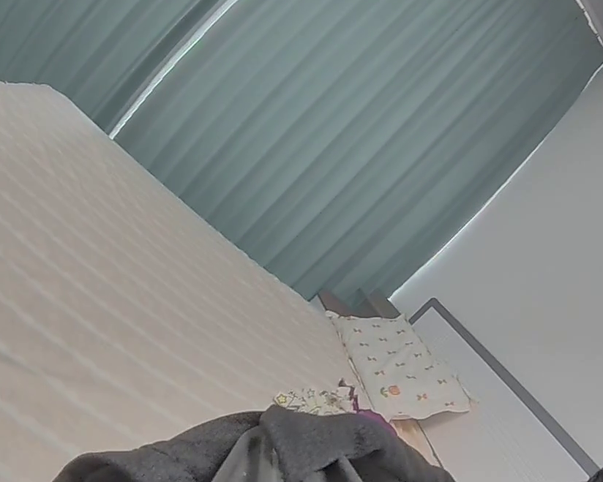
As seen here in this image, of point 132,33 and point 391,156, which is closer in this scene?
point 132,33

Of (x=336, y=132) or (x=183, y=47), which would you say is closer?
(x=183, y=47)

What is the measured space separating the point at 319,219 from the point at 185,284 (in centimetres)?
116.7

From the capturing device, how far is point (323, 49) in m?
1.758

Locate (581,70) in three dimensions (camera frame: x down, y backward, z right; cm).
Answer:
(-109.7, -201.4, 182.9)

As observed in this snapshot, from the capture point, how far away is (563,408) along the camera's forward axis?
3.618ft

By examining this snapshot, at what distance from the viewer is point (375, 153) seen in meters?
1.984

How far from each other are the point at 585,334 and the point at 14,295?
1.692 meters

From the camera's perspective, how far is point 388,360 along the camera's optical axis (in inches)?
61.88

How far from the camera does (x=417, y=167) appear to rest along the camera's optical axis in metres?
2.051

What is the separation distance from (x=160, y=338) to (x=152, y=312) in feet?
0.233

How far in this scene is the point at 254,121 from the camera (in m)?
1.821

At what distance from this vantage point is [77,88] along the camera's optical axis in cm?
159.9

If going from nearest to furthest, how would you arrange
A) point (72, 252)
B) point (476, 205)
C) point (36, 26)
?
point (72, 252) < point (36, 26) < point (476, 205)

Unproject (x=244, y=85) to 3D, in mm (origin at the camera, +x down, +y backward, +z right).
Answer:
(-755, -1754, -276)

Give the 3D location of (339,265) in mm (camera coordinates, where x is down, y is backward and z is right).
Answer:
(138, -2181, 217)

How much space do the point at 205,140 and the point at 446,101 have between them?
1.310 meters

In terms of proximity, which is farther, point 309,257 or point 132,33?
point 309,257

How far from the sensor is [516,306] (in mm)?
1557

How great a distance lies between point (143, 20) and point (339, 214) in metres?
1.407

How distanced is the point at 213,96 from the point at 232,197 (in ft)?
1.698

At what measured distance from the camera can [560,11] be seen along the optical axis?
1868 mm

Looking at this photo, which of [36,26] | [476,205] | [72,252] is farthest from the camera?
[476,205]
